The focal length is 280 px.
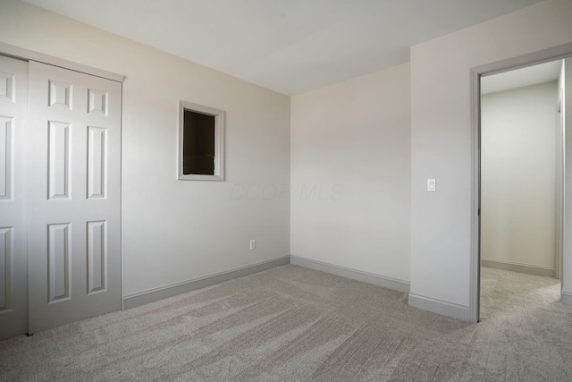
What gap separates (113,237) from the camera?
8.55 feet

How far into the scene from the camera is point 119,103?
2.63 m

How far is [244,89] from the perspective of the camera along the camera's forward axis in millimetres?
3764

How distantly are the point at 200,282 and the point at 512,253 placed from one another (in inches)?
173

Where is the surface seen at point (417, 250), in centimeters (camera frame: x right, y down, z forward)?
(132, 59, 276)

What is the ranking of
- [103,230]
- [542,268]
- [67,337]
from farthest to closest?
[542,268], [103,230], [67,337]

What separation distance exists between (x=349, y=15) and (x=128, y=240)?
9.46 ft

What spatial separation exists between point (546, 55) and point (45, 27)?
13.1ft

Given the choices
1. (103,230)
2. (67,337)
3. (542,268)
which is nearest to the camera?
(67,337)

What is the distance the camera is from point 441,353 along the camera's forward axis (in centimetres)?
195

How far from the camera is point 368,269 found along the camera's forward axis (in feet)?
11.5

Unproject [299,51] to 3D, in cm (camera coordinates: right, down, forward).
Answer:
(15, -150, 295)

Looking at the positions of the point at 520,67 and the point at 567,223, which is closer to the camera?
the point at 520,67

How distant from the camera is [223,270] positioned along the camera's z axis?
11.5 ft

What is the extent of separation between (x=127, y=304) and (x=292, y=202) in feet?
8.42

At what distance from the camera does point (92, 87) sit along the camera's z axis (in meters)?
2.48

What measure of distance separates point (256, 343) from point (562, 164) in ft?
12.6

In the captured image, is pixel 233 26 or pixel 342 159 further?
pixel 342 159

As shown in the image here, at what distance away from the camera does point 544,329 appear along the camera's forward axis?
2.27 meters

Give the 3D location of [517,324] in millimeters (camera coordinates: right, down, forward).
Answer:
(1991, 1143, 2363)

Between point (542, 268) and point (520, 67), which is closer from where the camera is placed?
point (520, 67)

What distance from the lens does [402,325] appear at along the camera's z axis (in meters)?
2.38

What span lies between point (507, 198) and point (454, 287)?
8.09 feet
